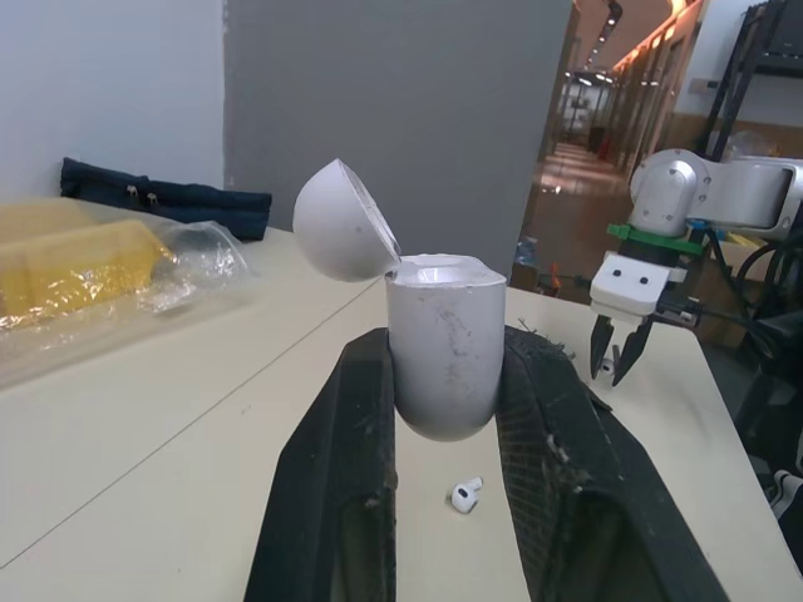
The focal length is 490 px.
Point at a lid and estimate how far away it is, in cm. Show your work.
Location: (344, 235)
Edges: (311, 178), (368, 279)
Span in the image = √((368 − 311)² + (279 − 178)²) = 116 px
Actual span ≈ 2.1 cm
Distance from the camera = focal length × actual span ÷ span in the image = 490 × 2.1 ÷ 116 = 8.9 cm
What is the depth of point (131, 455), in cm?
28.7
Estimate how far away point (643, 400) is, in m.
0.407
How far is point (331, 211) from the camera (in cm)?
8.7
